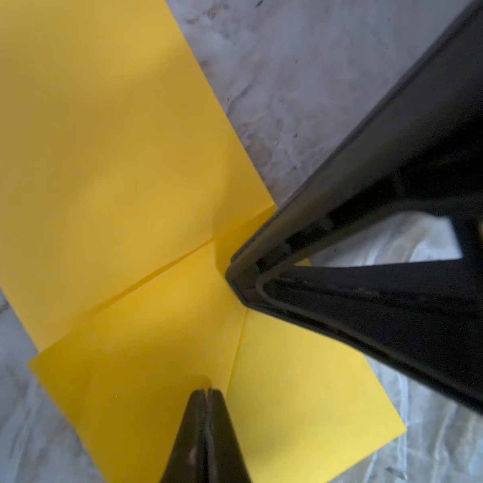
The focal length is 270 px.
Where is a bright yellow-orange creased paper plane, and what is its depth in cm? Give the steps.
Position in the image: (54, 106)
Endpoints: (17, 314), (259, 178)
Apparent span = √((259 - 17)² + (314 - 178)²) = 278 px
Real span ≈ 9.9 cm
Depth = focal length × real span / apparent span = 270 × 9.9 / 278 = 9.6 cm
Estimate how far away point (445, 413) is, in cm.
10.0
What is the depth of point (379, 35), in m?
0.10
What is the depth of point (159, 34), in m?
0.10
